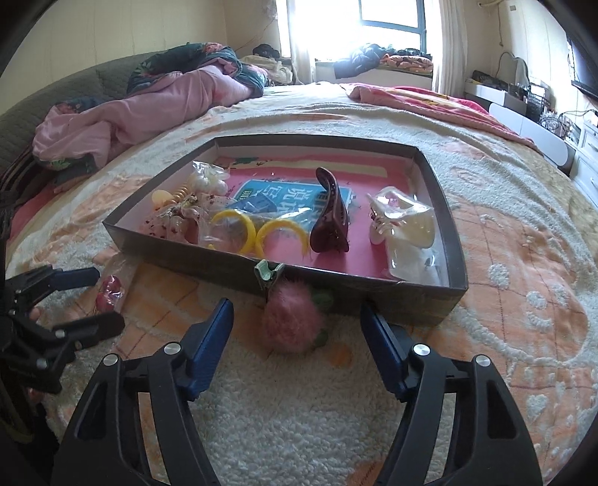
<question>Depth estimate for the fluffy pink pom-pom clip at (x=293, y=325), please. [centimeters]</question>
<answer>about 10.1 cm</answer>
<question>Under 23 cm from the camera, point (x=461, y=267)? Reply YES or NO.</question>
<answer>YES</answer>
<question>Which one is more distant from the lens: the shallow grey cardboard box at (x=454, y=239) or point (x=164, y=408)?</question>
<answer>the shallow grey cardboard box at (x=454, y=239)</answer>
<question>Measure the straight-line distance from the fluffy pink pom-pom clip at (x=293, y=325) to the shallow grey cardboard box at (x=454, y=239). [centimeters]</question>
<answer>about 11.4 cm</answer>
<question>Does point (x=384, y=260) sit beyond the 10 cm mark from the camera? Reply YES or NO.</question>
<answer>YES</answer>
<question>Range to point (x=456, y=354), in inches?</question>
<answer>about 3.9 in</answer>
